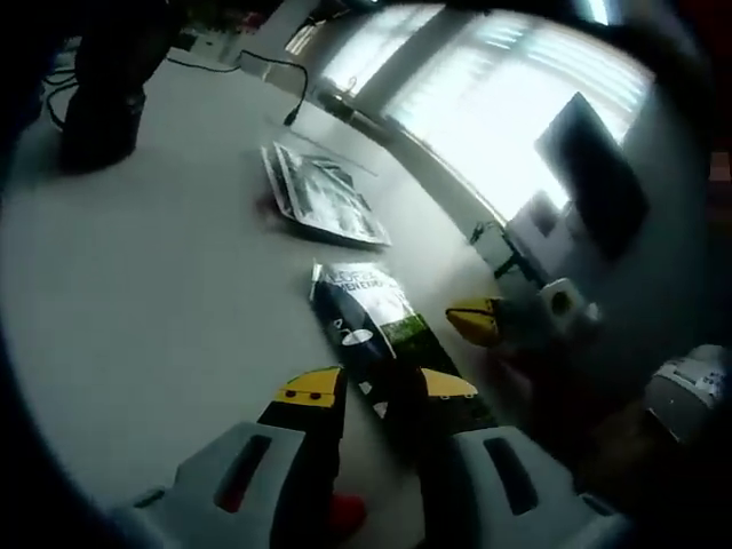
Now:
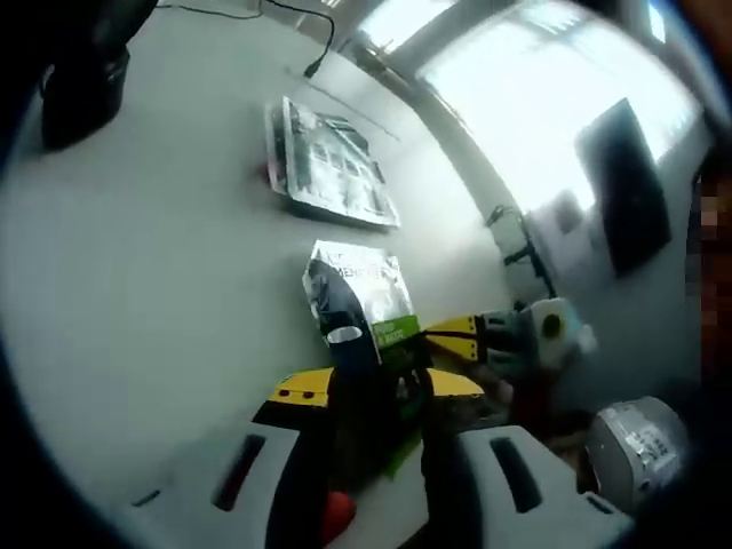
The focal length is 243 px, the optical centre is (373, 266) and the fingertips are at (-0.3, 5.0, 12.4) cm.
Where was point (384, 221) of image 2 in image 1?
[377, 240]
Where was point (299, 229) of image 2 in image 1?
[304, 250]
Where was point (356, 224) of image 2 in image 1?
[354, 245]
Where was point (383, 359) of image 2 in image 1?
[397, 353]
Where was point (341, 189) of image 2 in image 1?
[336, 215]
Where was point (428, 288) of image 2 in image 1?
[426, 296]
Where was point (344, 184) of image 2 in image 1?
[338, 212]
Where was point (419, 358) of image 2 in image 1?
[430, 351]
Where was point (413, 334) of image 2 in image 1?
[420, 330]
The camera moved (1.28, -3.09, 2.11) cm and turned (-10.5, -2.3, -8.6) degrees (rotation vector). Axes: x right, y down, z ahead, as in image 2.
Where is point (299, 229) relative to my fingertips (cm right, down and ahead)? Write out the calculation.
In image 1: (304, 250)
Lens distortion: small
Without the rotation = (304, 250) rotated by (10.5, 2.3, 8.6) degrees = (319, 195)
Disparity in y = 195 − 229 = -34 px
Pixels from centre = 195 − 266 = -71 px
Depth = (focal length × move down − pixels from centre × move ahead) ÷ disparity = (243 × (-3.09) − (-71) × 2.11) ÷ (-34) = (-750.87 − (-149.81)) ÷ (-34) = -601.06 ÷ (-34) = 17.7 cm
Right of the camera ≈ -5.7 cm
Down from the camera ≈ -2.8 cm
From the fingertips = (right, down, depth) − fingertips = (-5.7, -2.8, 17.7) − (-0.3, 5.0, 12.4) = (-5.4, -7.8, 5.3) cm
Between the fingers? no
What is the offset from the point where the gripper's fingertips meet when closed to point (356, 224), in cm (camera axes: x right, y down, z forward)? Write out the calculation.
In image 1: (354, 245)
Lens distortion: small
Without the rotation = (354, 245) rotated by (10.5, 2.3, 8.6) degrees = (370, 197)
Disparity in y = 197 − 224 = -27 px
Pixels from centre = 197 − 266 = -69 px
Depth = (focal length × move down − pixels from centre × move ahead) ÷ disparity = (243 × (-3.09) − (-69) × 2.11) ÷ (-27) = (-750.87 − (-145.59)) ÷ (-27) = -605.28 ÷ (-27) = 22.4 cm
Right of the camera = (x − centre x) × depth ÷ focal length = (356 − 373) × 22.4 ÷ 243 = -1.6 cm
Down from the camera = (y − centre y) × depth ÷ focal length = (224 − 266) × 22.4 ÷ 243 = -3.9 cm
From the fingertips = (right, down, depth) − fingertips = (-1.6, -3.9, 22.4) − (-0.3, 5.0, 12.4) = (-1.3, -8.9, 10.0) cm
Between the fingers? no
